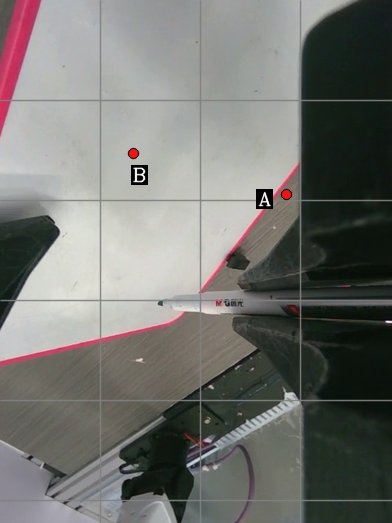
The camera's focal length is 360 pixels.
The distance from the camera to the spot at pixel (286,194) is 40.2 cm.
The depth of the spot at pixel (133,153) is 22.3 cm.
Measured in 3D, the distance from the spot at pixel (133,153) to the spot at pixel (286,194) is 22.7 cm.
